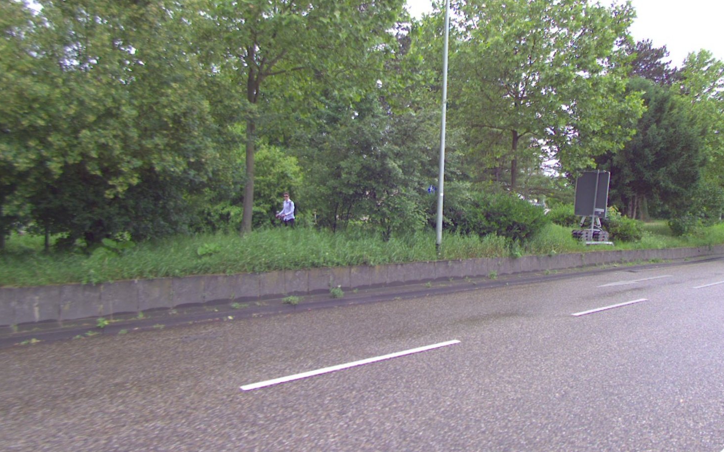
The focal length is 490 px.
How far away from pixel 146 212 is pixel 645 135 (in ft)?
67.4

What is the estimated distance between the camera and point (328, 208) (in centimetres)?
1291

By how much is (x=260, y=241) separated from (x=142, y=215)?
6.74 ft

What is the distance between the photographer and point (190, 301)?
8.22m

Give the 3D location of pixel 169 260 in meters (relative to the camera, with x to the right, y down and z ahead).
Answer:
(-3.08, 0.53, 8.13)

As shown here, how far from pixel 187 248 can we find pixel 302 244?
2.10 meters

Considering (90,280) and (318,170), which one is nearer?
(90,280)

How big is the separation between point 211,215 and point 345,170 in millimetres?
10406

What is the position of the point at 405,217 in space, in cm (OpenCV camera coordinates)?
(111, -20, 1221)

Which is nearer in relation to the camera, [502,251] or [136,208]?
[136,208]

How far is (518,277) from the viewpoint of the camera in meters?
13.0

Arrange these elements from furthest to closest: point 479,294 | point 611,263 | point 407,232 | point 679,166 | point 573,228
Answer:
point 679,166 > point 573,228 > point 611,263 > point 407,232 > point 479,294

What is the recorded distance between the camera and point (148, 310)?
784 centimetres

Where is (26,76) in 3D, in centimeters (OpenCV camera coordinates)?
(-481, -208, 737)

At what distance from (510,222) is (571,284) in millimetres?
2425

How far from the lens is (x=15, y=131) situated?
698 cm

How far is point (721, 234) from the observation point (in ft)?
84.2

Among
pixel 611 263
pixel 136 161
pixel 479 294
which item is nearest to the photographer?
pixel 136 161

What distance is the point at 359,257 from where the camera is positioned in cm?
1041

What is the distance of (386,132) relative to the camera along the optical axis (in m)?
11.3

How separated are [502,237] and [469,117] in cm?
466

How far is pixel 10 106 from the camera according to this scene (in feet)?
20.4

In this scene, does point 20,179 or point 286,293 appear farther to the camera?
point 286,293
